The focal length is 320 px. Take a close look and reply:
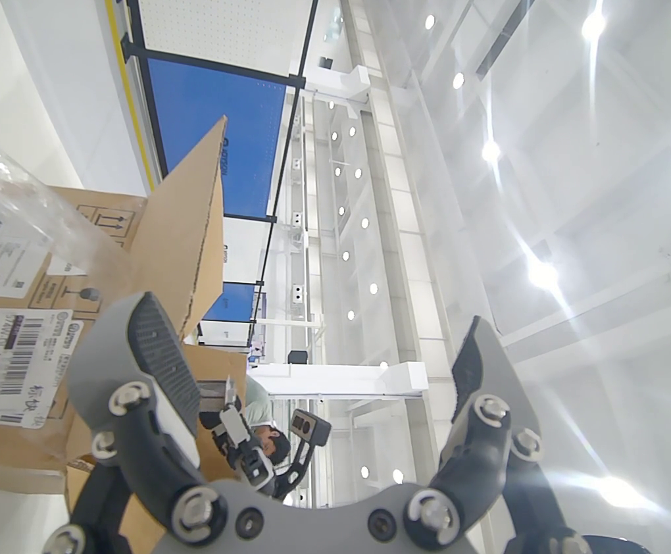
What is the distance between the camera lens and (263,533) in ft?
0.177

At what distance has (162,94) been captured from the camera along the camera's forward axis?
222.8 centimetres

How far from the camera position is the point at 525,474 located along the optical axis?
0.075 meters

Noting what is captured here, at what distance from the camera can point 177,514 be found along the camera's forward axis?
0.054 meters

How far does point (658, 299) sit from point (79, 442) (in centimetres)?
481.7

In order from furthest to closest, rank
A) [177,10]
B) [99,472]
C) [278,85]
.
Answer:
1. [278,85]
2. [177,10]
3. [99,472]

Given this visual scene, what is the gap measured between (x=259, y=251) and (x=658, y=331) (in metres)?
4.415

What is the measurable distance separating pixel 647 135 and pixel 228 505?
16.007ft

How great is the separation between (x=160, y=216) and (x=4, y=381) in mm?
154

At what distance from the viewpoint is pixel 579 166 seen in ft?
13.282

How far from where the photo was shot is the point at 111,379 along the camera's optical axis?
0.247 feet

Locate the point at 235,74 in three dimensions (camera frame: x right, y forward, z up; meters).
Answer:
(-0.684, 2.160, 1.382)

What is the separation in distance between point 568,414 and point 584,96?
3946mm

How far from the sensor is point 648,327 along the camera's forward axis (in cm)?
328.4

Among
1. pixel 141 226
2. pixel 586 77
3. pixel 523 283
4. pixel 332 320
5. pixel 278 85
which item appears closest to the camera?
pixel 141 226

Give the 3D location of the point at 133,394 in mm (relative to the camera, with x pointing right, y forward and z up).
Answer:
(-51, 72, -29)

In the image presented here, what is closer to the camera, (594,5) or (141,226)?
(141,226)

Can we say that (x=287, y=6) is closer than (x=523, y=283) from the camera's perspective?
Yes

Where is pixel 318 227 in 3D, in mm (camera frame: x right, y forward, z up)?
(-434, 8361, 1278)

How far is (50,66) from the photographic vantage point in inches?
49.04

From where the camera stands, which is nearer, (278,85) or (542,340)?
(278,85)

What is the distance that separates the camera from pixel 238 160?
2729 millimetres

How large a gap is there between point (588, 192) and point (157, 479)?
5.068m
